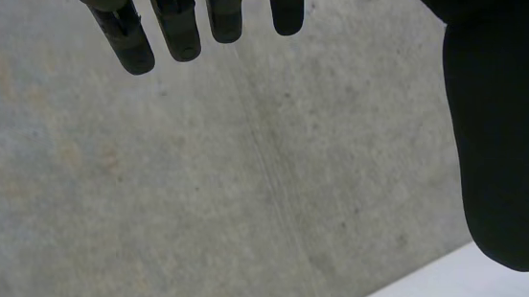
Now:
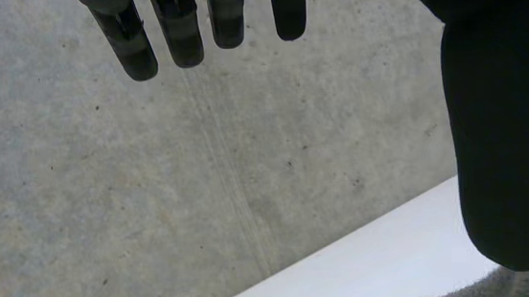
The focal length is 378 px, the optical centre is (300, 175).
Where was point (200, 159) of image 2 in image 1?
[272, 225]
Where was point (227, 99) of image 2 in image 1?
[294, 174]
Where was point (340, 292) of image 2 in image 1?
out of view
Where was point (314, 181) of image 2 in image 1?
[364, 239]
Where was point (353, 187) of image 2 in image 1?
[397, 243]
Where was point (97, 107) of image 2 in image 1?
[197, 188]
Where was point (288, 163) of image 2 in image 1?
[342, 224]
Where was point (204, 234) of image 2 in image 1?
[273, 284]
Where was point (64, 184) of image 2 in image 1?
[174, 248]
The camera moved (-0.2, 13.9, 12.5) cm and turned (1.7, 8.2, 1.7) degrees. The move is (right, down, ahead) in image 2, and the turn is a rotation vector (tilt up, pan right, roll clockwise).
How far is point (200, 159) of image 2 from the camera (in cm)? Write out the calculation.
Same point in image 1: (272, 225)
Lens distortion: small
Without the rotation = (272, 225) rotated by (-1.7, -8.2, -1.7) degrees = (218, 239)
Parallax in y = 239 - 159 = 80 px
Pixels from centre = 239 - 175 = 64 px
Depth = (focal length · move down - pixels from centre · move ahead) / parallax = (378 · 13.9 - 64 · 12.5) / 80 = (5254.2 - 800) / 80 = 4454.2 / 80 = 55.7 cm
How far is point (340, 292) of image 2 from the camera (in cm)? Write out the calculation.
Same point in image 1: out of view, so can't triangulate
Depth ≈ 45.5 cm
